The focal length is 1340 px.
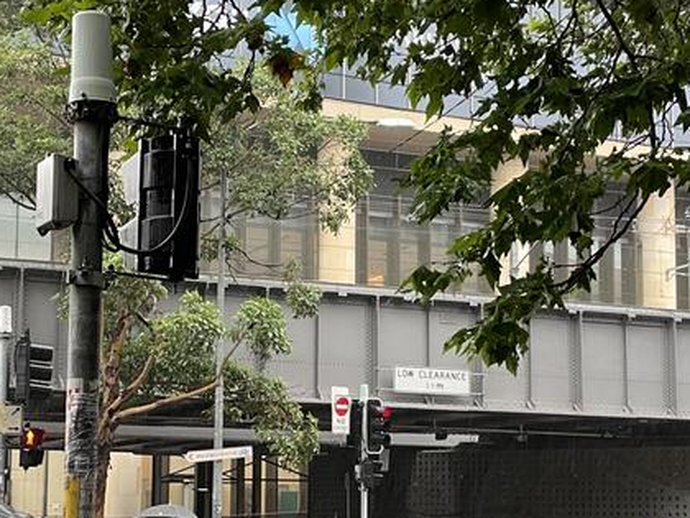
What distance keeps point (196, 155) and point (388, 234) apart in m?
29.8

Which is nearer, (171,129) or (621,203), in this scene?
(171,129)

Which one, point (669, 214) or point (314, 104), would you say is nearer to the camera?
point (314, 104)

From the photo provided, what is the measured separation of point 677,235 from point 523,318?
122 ft

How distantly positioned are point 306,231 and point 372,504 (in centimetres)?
1044

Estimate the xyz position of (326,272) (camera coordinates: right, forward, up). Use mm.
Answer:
(-535, 37273, -380)

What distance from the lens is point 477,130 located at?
285 inches

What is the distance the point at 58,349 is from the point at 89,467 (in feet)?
71.9

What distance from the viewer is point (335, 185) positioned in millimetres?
24567

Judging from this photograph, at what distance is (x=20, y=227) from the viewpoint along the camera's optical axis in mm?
26017

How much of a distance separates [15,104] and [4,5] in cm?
182

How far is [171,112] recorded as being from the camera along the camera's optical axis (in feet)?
25.4

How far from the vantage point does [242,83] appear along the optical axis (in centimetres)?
772

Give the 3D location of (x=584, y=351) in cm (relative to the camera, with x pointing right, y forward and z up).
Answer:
(542, 3068, -211)

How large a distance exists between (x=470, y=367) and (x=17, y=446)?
39.6 feet

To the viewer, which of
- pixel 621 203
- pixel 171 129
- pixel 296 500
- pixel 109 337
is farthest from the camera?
pixel 296 500

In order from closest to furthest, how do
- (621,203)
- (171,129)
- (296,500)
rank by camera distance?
(171,129) < (621,203) < (296,500)

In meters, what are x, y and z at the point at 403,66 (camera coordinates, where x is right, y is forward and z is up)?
(0.33, 7.94, 1.11)

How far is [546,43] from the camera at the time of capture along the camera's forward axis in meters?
7.94

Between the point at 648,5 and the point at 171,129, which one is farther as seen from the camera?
the point at 648,5

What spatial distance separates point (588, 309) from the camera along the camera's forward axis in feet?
100

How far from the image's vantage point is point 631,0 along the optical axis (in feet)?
25.0

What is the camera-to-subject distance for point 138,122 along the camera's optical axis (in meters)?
6.79
